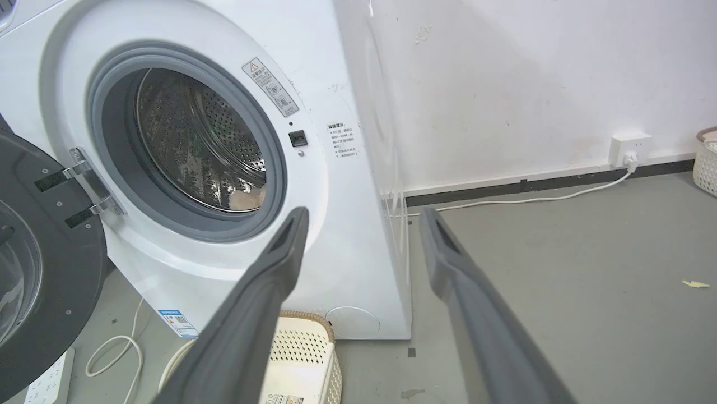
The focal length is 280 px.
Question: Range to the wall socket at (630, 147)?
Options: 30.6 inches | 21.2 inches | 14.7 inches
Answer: 30.6 inches

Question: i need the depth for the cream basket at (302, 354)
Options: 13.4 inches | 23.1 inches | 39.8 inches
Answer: 23.1 inches

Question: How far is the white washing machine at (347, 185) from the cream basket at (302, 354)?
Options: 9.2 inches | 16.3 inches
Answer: 16.3 inches

